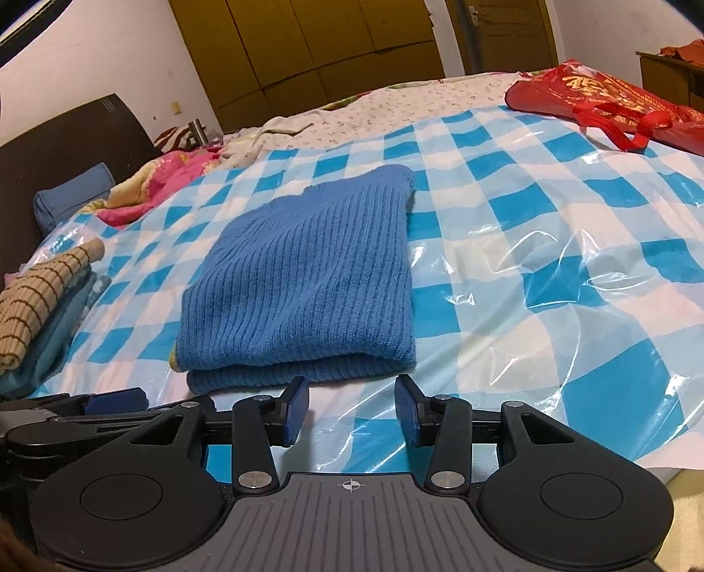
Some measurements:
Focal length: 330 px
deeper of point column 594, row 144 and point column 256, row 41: point column 256, row 41
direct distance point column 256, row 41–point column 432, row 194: 2.25 m
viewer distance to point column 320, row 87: 1.87 m
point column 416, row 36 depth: 1.58 m
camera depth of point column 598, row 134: 0.27 m
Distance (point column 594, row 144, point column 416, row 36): 2.03 m
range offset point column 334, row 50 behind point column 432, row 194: 1.35 m
